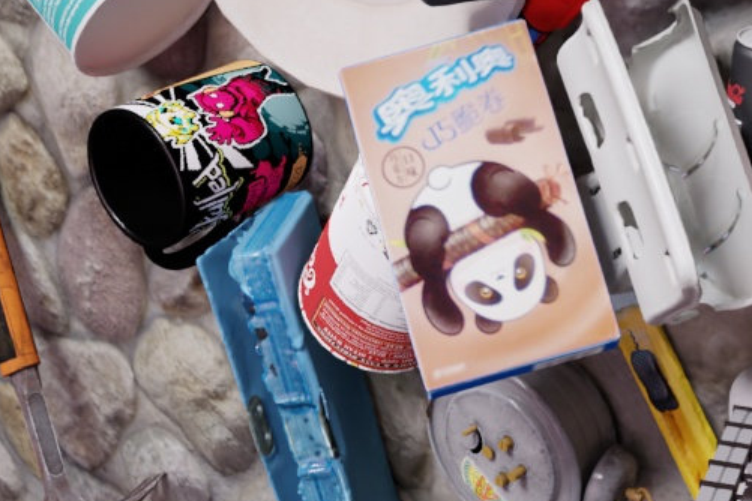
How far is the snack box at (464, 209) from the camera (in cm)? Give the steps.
Opposite edges: (426, 46), (519, 374)
Real size ≈ 15.1 cm
Size in the image = sqrt((519 - 426)^2 + (374 - 46)^2) = 341 px
Focal length ≈ 1380 px
Distance from the camera = focal length * real size / size in the image = 1380 * 15.1 / 341 = 61.1 cm
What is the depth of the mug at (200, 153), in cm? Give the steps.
Opposite edges: (110, 219), (289, 82)
Real size ≈ 12.9 cm
Size in the image = sqrt((289 - 110)^2 + (219 - 82)^2) = 225 px
Distance from the camera = focal length * real size / size in the image = 1380 * 12.9 / 225 = 79.1 cm
